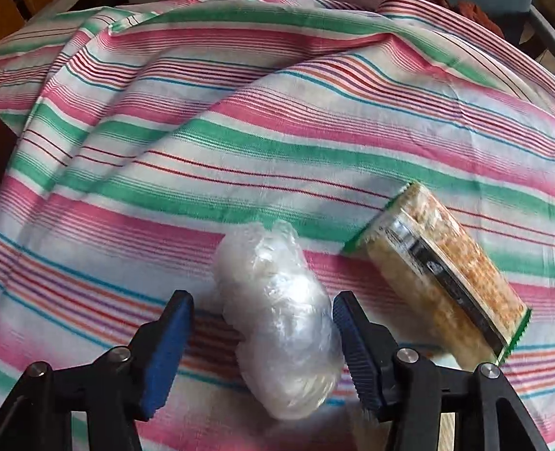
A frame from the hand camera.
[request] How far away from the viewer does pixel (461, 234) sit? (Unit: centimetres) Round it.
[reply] The camera is separated from pixel (461, 234) by 13 cm.
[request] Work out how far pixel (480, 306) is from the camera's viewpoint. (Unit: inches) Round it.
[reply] Pixel (480, 306) has a depth from the camera of 4 in.
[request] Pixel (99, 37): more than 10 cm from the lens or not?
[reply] Yep.
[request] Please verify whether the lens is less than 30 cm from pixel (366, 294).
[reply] Yep.
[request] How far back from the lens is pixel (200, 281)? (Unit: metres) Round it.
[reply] Relative to the camera, pixel (200, 281) sits at a depth of 0.14 m.
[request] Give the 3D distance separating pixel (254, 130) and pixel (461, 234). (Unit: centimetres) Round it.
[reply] A string stretched from pixel (254, 130) to pixel (461, 234) would measure 13 cm.
